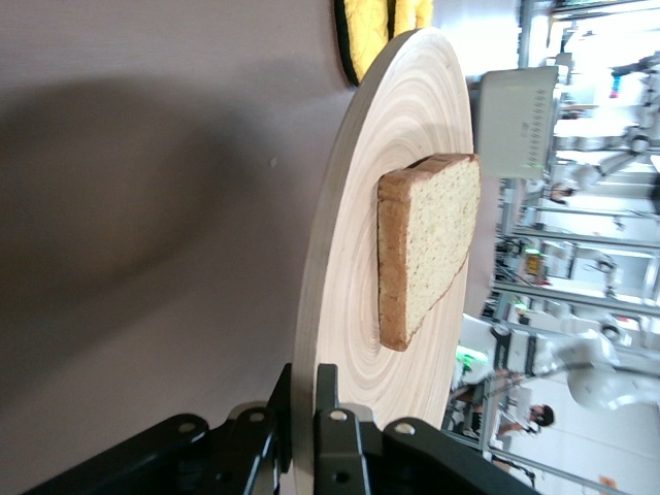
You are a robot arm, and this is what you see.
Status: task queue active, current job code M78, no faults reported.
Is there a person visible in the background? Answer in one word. Yes
Figure out whether point (277, 307) or point (390, 127) is nearer the camera. point (390, 127)
Tell me which of the plate @ (352, 257) and the toast @ (423, 248) sits nearer to the lens. the plate
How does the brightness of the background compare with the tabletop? The background is very bright and partly washed out, while the tabletop is darker and has a soft shadow on it.
Checking: how far is the toast @ (423, 248) from the plate @ (352, 257)? ~6.8 centimetres
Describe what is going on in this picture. A black gripper is at the edge of a round wooden board that has a slice of bread on it, above a plain greyish-brown surface. The view is turned sideways, and a bright room with robot arms, metal frames and a person can be seen on the right. Part of something yellow and black is at the top.
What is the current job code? The current job code is M78.
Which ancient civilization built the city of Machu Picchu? The Inca
